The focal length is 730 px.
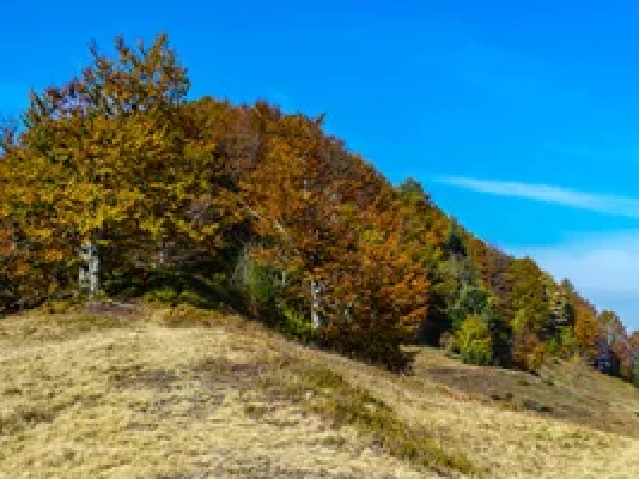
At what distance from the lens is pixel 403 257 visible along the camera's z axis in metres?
55.9

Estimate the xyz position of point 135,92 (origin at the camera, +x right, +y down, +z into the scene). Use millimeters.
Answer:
(-11967, -9573, 46106)

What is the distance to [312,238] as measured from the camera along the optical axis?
5021cm

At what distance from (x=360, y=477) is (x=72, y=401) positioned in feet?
30.7

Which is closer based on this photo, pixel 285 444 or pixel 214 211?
pixel 285 444

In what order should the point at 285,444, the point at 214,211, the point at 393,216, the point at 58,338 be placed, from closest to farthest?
the point at 285,444, the point at 58,338, the point at 214,211, the point at 393,216

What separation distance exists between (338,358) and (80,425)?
66.2ft

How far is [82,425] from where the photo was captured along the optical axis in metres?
20.0

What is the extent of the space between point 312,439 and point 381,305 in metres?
32.3

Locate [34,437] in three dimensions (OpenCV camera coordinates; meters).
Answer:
(-7.86, 5.52, 19.06)

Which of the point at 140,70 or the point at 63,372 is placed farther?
the point at 140,70

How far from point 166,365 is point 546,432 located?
46.8 feet

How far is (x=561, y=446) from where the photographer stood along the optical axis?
89.6 feet

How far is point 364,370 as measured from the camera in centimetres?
3685

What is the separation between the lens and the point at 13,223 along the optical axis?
41599 mm

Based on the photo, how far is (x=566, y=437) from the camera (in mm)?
28872

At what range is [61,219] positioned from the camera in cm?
4013

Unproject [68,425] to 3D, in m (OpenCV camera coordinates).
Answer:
(-7.21, 5.38, 20.00)

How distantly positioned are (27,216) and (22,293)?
4.72 meters

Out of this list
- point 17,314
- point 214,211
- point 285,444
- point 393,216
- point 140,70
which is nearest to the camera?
point 285,444

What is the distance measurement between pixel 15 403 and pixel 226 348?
9350mm

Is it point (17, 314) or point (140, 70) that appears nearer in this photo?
point (17, 314)

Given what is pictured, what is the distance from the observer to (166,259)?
50.8 meters
